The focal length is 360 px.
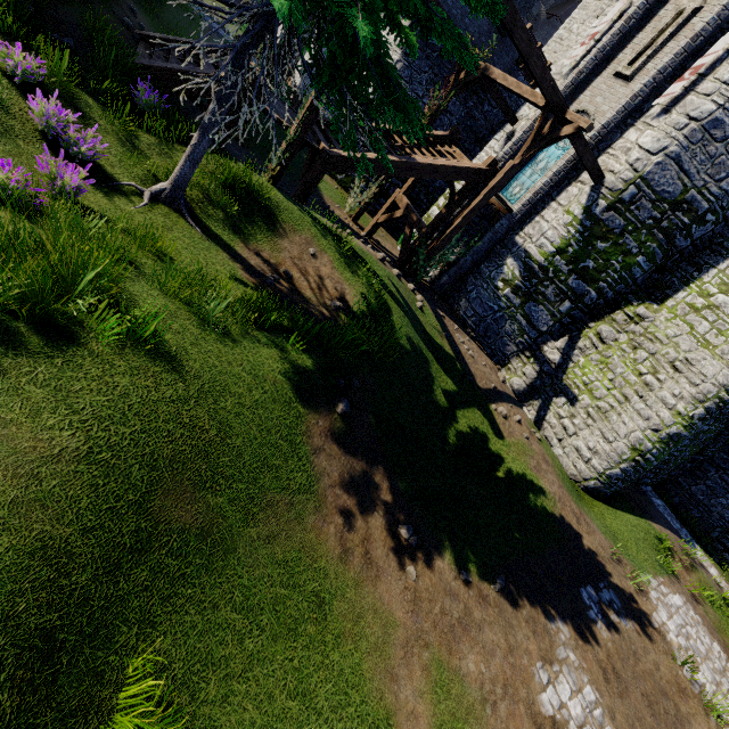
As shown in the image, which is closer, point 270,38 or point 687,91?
point 270,38

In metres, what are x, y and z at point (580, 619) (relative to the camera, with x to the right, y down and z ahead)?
(4.56, 5.38, 7.71)

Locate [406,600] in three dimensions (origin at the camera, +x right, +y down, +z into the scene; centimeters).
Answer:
(62, 355, 548)

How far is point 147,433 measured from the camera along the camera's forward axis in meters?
3.78

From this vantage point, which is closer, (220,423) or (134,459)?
(134,459)

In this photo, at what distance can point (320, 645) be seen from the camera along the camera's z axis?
438cm

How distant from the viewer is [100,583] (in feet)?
9.98

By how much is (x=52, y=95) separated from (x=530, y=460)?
537 inches

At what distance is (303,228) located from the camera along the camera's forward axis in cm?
938

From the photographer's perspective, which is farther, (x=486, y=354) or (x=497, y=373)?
(x=486, y=354)

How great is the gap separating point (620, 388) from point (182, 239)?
14495 mm

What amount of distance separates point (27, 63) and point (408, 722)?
36.8 ft

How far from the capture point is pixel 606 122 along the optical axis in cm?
1282

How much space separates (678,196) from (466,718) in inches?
616

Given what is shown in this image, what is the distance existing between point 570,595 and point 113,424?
31.0 feet

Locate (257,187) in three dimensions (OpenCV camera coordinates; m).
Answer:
(-2.49, -4.14, 8.52)

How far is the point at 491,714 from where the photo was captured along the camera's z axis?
16.8 feet

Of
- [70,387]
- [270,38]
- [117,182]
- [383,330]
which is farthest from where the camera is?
[383,330]

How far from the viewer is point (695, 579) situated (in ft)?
41.2

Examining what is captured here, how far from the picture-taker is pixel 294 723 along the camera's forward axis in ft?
12.3

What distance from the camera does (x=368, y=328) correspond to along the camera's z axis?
8695 millimetres

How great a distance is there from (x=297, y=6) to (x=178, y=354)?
4.08 meters

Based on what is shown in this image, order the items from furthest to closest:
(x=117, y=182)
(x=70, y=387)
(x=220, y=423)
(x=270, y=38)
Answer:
(x=117, y=182) → (x=270, y=38) → (x=220, y=423) → (x=70, y=387)
